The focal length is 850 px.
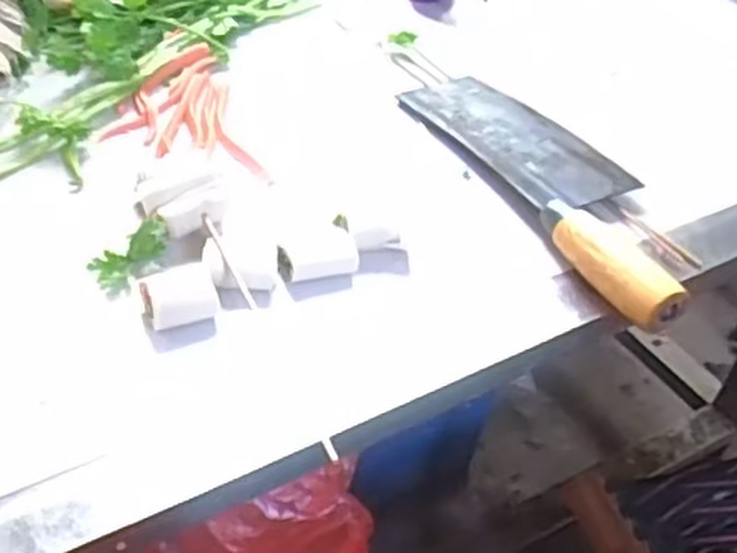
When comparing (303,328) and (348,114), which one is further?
(348,114)

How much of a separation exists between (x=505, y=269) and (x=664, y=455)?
18.44 inches

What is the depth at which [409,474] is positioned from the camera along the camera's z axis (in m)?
0.898

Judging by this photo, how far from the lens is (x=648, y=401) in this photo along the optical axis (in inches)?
42.81

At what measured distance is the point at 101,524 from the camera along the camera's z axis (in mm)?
354

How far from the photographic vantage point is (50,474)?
373 millimetres

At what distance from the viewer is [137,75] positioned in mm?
585

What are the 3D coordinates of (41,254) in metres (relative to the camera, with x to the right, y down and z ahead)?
(-0.182, -0.012, 0.469)

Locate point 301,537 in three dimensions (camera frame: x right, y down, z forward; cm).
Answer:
(-5.0, 19.3, 63.0)

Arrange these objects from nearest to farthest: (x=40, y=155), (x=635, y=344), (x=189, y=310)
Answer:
(x=189, y=310) → (x=40, y=155) → (x=635, y=344)

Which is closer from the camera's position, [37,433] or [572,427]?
[37,433]

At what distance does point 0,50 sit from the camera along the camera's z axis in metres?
0.573

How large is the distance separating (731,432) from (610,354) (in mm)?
258

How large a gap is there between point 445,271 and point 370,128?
14.3cm

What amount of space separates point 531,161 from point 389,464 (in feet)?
1.431

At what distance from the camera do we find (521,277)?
1.591 feet

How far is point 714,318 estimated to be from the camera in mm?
1228

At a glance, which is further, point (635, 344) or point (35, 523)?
point (635, 344)

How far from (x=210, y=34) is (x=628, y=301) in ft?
1.215

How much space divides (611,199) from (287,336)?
0.232 meters

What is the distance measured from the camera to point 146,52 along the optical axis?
2.019ft

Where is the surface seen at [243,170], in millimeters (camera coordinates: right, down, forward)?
(-79, -67, 540)

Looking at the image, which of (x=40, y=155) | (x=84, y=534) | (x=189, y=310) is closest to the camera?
(x=84, y=534)
